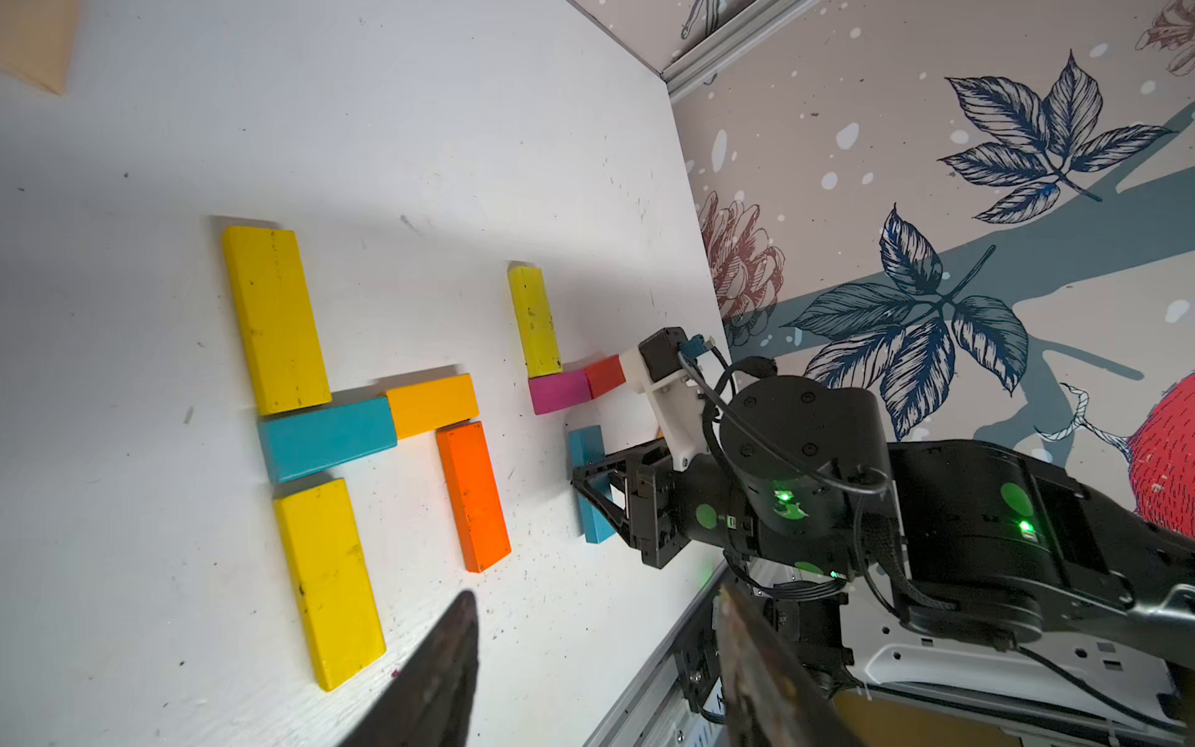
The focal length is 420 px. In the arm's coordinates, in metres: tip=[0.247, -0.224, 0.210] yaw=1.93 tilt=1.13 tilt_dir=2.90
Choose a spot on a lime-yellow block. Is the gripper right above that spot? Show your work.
Lime-yellow block: at (321, 543)
Spot straight below the gripper: (309, 571)
Error right in the picture ≈ 0.003 m
Error up in the picture ≈ 0.013 m
Picture right, in the arm's axes = (cos(yaw), sin(yaw)) = (cos(1.93), sin(1.93)) = (-0.352, 0.936)
Picture up, in the arm's axes = (-sin(yaw), cos(yaw)) = (-0.936, -0.352)
Move = error right × picture right + error up × picture up = 0.003 × (-0.352, 0.936) + 0.013 × (-0.936, -0.352) = (-0.013, -0.002) m
Goal = tip + move = (0.247, -0.224) + (-0.013, -0.002) = (0.234, -0.226) m
Length of the move = √((-0.013)² + (-0.002)²) = 0.013 m
Lined up (within 0.02 m)? 0.013 < 0.02, so yes
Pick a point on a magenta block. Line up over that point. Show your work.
Magenta block: at (562, 390)
Spot straight below the gripper: (309, 571)
Error right in the picture ≈ 0.164 m
Error up in the picture ≈ 0.127 m
Picture right, in the arm's axes = (cos(yaw), sin(yaw)) = (cos(1.93), sin(1.93)) = (-0.352, 0.936)
Picture up, in the arm's axes = (-sin(yaw), cos(yaw)) = (-0.936, -0.352)
Move = error right × picture right + error up × picture up = 0.164 × (-0.352, 0.936) + 0.127 × (-0.936, -0.352) = (-0.177, 0.109) m
Goal = tip + move = (0.247, -0.224) + (-0.177, 0.109) = (0.070, -0.115) m
Length of the move = √((-0.177)² + 0.109²) = 0.208 m
Lined up before the move (within 0.02 m)? 0.208 ≥ 0.02, so no
